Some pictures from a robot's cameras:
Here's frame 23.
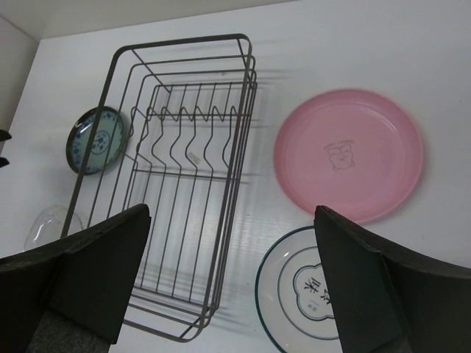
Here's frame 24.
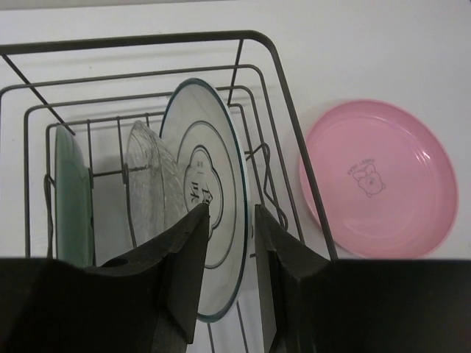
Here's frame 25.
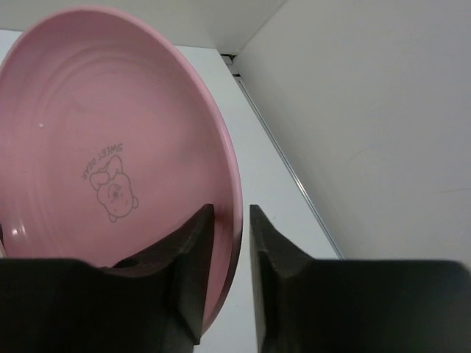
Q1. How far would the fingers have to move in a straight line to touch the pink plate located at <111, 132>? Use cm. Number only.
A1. 9

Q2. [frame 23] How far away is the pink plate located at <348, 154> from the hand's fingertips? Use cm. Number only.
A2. 32

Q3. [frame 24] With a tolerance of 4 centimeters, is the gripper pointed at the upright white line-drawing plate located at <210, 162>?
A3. yes

